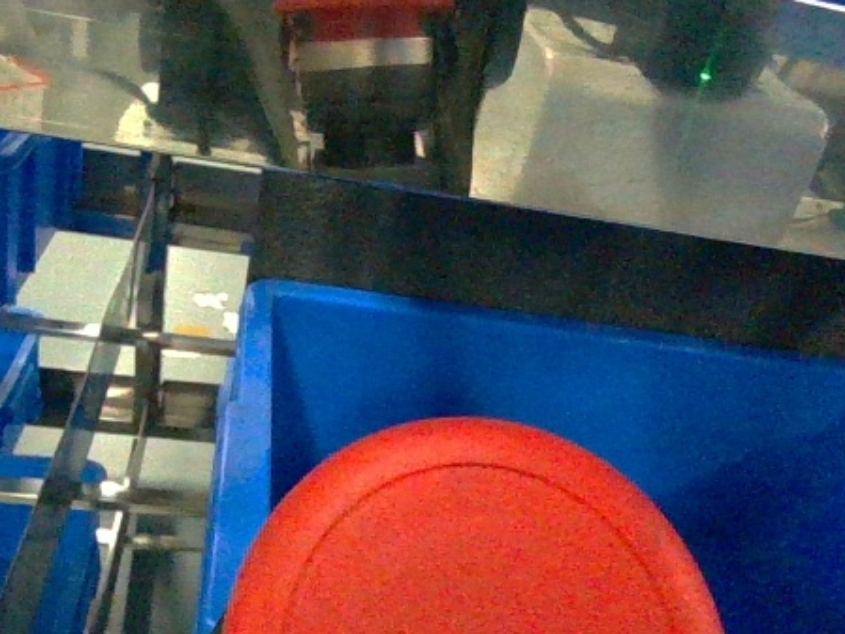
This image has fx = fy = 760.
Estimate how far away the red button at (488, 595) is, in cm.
6.2
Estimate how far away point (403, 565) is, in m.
0.065
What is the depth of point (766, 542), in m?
0.592
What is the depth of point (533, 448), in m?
0.067
